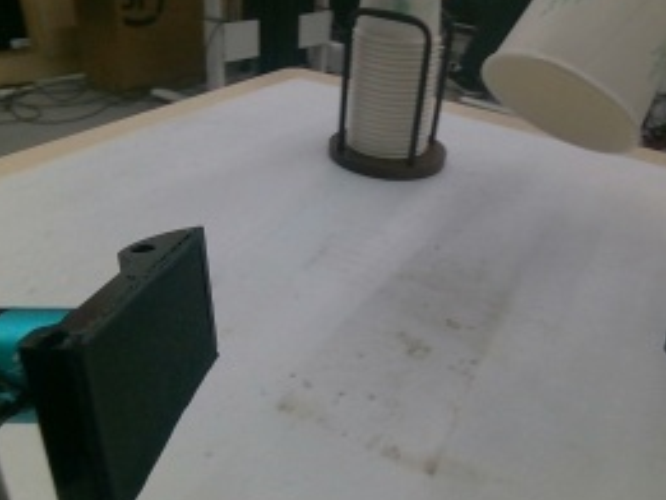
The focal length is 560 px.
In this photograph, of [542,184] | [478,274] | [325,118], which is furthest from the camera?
[325,118]

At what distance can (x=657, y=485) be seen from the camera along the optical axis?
0.721 feet

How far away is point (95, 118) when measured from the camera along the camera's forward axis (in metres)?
2.274

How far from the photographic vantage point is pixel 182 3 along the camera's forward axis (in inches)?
97.56

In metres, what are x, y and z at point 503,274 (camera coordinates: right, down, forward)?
(0.112, 0.016, 0.354)

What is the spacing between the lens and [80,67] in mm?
2675

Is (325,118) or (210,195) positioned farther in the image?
(325,118)

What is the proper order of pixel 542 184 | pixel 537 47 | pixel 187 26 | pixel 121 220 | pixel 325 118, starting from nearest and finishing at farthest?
pixel 537 47 < pixel 121 220 < pixel 542 184 < pixel 325 118 < pixel 187 26

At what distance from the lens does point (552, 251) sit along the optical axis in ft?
1.261

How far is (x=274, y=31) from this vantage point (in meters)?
2.189

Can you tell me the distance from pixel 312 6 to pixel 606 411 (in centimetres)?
266.7

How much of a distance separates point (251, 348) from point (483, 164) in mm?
323

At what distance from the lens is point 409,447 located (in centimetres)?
23.3

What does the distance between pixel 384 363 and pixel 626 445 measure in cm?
11.8

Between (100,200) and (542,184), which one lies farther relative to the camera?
(542,184)

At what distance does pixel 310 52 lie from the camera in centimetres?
241.4

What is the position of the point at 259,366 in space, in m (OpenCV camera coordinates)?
(-0.035, 0.056, 0.272)

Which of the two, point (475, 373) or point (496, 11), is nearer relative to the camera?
point (475, 373)

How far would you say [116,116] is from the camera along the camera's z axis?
2310 mm

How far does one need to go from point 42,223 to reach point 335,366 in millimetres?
223

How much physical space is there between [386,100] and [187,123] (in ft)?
0.673

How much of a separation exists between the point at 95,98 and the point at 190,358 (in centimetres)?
265.8

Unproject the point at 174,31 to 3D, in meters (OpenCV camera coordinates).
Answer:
(-0.687, -0.960, 2.511)
